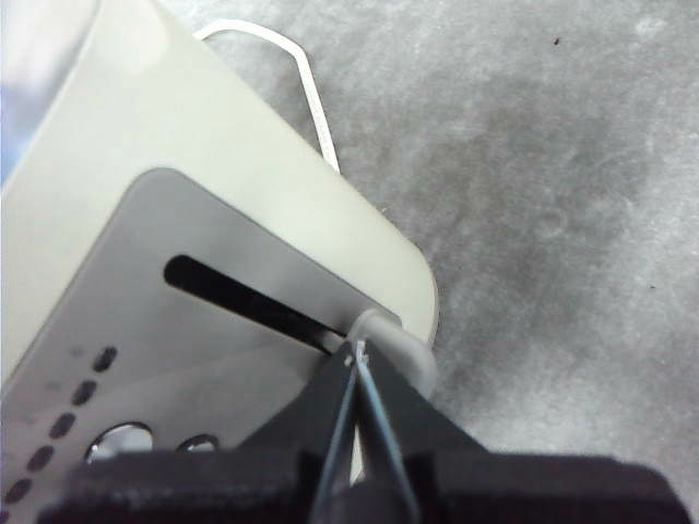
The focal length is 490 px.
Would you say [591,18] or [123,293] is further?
[591,18]

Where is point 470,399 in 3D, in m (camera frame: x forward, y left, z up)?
(0.192, -0.044, -0.054)

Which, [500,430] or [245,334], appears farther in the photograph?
[500,430]

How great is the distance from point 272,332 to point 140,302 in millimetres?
35

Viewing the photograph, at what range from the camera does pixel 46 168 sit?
0.257 feet

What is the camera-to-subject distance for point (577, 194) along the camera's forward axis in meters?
0.200

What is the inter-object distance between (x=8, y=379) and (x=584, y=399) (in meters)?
0.167

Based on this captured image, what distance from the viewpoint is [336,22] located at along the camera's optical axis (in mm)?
328

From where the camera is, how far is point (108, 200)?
0.283 ft

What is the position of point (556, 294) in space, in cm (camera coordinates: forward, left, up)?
(19.0, -7.6, -1.3)

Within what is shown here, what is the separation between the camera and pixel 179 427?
4.45 inches

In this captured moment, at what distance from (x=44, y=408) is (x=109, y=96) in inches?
2.26

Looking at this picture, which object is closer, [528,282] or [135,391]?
[135,391]

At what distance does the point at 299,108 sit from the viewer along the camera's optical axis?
31.8cm

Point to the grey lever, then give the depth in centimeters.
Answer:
(392, 344), 14.5 centimeters

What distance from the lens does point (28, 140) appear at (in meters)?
0.076

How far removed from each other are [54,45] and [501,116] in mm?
196

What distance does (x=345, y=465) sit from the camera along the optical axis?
0.104 m
